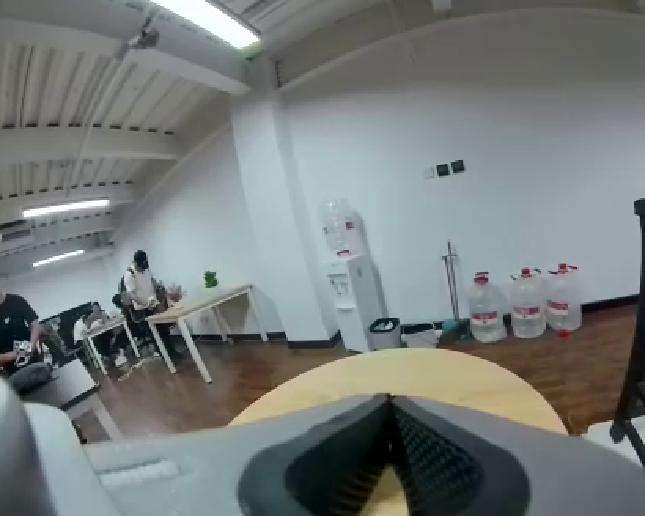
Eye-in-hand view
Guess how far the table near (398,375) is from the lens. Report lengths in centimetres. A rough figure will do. 46 centimetres
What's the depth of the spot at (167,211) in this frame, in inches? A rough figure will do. 133 inches
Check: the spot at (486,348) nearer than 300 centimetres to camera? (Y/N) Y
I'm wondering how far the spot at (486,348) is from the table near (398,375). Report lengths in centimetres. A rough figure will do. 140 centimetres
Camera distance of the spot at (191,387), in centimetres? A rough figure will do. 213 centimetres
